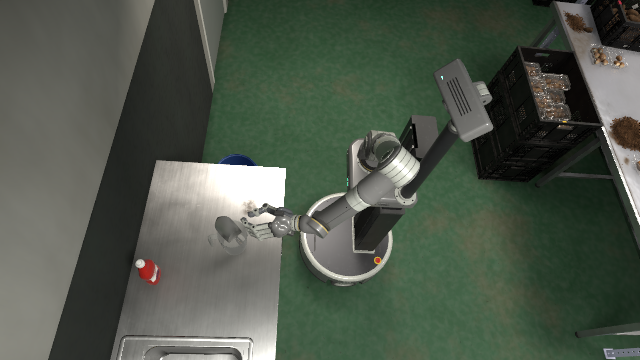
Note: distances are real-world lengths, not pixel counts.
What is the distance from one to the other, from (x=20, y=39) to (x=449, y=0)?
409.0 cm

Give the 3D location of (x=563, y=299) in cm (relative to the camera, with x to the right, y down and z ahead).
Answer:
(171.8, 84.3, 272.4)

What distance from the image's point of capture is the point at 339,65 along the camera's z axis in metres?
3.474

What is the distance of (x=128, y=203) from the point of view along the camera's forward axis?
155.0 cm

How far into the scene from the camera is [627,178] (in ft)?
7.509

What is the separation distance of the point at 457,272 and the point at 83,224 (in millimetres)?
2342

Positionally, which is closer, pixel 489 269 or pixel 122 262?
pixel 122 262

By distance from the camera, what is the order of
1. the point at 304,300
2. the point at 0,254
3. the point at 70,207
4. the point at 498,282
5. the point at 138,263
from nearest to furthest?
the point at 0,254
the point at 70,207
the point at 138,263
the point at 304,300
the point at 498,282

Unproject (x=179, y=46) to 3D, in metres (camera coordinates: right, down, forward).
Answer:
(-0.776, -0.737, 2.132)

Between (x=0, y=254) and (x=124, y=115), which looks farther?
(x=124, y=115)

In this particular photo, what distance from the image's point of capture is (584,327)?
2.651m

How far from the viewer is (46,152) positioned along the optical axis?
39.42 inches

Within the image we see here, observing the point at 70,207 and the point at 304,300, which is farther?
the point at 304,300

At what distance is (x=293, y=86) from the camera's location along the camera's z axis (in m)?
3.307

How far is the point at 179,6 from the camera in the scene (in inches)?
82.16

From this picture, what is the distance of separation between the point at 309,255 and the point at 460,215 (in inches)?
49.92

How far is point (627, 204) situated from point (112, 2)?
2.749m

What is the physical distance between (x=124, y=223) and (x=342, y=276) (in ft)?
4.272

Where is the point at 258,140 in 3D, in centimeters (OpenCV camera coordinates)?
(-48.2, -31.0, 302.6)

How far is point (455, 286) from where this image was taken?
267.8 centimetres

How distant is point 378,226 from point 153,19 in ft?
4.758

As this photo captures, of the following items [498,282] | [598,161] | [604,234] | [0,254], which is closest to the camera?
[0,254]

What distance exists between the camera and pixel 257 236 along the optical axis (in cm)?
143.6
